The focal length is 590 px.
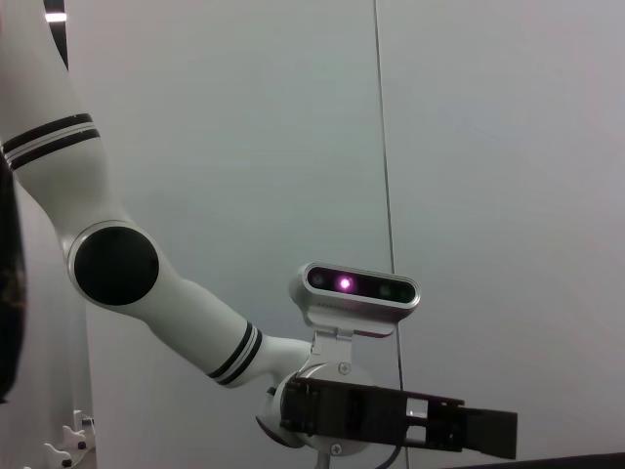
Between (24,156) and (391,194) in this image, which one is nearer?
(24,156)

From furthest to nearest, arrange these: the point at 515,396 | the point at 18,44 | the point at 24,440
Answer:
the point at 24,440 > the point at 515,396 > the point at 18,44

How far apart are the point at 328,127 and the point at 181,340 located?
1.330ft

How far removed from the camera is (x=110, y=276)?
462 millimetres

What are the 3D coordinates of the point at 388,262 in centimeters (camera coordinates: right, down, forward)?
(9.3, 3.6, 79.7)

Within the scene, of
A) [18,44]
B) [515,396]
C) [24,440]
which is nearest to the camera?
[18,44]

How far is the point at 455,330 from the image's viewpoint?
791 millimetres

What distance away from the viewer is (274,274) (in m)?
0.798

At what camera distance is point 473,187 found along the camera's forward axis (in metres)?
0.796

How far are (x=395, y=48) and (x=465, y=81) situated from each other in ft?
0.339

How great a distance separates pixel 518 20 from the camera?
0.799 metres

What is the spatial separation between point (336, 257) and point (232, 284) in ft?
0.474

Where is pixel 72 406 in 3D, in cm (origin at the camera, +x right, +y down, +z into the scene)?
(-110.3, 76.6, 267.5)

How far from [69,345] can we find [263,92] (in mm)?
2199

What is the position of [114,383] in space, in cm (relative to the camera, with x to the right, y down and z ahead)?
(-27.3, 19.7, 79.5)

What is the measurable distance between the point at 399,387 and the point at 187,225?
14.15 inches

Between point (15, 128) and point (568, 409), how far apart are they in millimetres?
717

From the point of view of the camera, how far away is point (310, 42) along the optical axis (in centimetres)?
80.6

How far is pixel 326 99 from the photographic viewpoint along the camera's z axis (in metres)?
0.804

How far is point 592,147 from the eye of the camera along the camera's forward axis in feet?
2.601

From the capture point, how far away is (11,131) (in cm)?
44.3

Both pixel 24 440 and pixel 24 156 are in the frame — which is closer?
pixel 24 156

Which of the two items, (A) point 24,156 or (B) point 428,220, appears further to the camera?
(B) point 428,220
